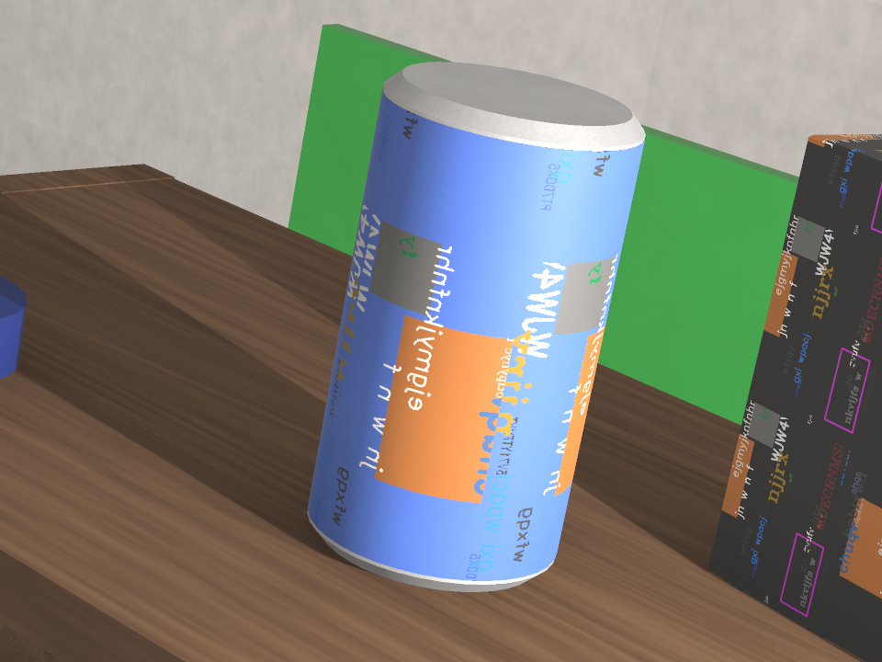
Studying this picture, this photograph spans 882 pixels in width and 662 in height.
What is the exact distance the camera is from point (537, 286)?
59.2 cm

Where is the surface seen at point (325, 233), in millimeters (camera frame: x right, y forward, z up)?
(-92, 1961, 77)

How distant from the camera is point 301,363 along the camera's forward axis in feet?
2.511

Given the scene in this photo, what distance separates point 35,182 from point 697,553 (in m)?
0.338

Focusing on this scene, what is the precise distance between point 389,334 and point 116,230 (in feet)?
0.938

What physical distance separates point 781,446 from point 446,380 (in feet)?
0.322

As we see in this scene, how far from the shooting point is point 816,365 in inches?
24.75

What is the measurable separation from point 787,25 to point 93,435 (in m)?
3.670

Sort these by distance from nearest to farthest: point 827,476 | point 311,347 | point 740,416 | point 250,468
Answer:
point 827,476
point 250,468
point 311,347
point 740,416

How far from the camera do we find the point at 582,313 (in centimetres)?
60.3

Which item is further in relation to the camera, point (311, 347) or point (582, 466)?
point (311, 347)

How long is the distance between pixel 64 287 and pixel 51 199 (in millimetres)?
101

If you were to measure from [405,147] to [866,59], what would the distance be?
362.9 centimetres

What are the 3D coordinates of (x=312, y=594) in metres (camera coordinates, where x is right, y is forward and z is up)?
(-0.031, 0.601, -0.064)

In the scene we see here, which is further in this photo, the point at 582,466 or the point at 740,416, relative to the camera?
the point at 740,416

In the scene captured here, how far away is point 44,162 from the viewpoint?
230.06 inches

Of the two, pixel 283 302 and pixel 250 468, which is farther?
pixel 283 302

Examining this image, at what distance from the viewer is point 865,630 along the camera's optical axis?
621 millimetres

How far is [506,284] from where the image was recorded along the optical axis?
59.0 cm

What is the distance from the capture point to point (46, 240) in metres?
0.840

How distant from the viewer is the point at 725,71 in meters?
4.343

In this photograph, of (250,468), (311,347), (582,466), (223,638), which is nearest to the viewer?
(223,638)

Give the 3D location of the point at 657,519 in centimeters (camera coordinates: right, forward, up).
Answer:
(6.1, 69.3, -5.3)
